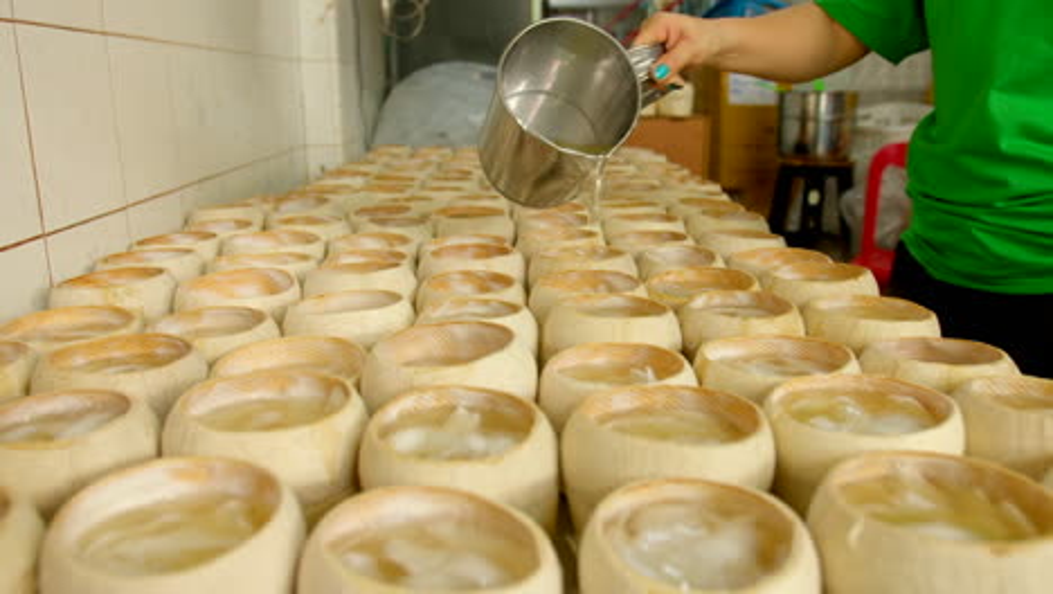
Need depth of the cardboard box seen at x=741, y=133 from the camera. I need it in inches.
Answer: Approx. 95.8 inches.
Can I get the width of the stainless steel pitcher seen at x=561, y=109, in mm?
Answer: Approx. 124 millimeters.
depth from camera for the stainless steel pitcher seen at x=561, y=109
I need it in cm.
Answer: Approx. 102.9 centimeters.
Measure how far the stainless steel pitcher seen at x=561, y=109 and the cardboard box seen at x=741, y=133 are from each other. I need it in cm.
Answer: Approx. 147.7 centimeters.
